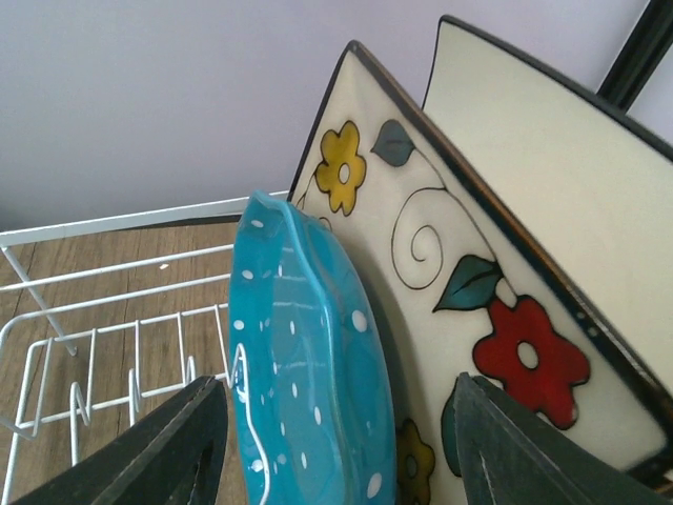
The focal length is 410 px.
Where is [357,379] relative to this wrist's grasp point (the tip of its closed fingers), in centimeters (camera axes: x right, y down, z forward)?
(0.6, 0.7, 3.9)

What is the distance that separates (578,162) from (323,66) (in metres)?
0.29

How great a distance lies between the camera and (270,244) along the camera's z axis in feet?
0.77

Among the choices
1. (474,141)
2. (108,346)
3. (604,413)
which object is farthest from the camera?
(108,346)

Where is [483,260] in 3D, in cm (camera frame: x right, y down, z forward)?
(4.5, 0.2, 12.5)

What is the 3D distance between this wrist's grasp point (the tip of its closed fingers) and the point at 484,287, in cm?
5.9

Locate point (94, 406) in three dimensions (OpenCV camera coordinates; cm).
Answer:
(-17.1, 10.9, 28.8)

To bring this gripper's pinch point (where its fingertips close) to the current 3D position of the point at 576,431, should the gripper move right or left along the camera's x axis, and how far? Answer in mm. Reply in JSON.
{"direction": "right", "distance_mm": 56}

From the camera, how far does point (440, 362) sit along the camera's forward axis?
14.8 centimetres

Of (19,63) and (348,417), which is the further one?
(19,63)

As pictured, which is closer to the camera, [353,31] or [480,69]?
[480,69]

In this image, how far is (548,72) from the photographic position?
0.16 meters

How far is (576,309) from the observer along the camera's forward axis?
96 millimetres

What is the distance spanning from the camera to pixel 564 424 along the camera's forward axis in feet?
0.33

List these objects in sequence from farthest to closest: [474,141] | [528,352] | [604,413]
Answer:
[474,141] → [528,352] → [604,413]

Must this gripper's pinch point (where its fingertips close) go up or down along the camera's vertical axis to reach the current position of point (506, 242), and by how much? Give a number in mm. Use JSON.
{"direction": "up", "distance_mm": 37}

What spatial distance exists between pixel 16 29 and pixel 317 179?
286 mm

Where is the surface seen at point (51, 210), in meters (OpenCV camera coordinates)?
(-0.308, -0.045, 0.441)

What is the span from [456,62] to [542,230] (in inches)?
3.96

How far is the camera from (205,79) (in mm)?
373

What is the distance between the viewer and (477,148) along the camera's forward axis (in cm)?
20.6

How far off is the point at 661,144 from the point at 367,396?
121 millimetres

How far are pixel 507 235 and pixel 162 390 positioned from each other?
27.2 centimetres

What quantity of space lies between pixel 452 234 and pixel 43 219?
0.47m

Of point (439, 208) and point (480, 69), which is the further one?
point (480, 69)

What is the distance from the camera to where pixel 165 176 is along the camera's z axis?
0.44m

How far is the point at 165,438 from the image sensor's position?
0.07 m
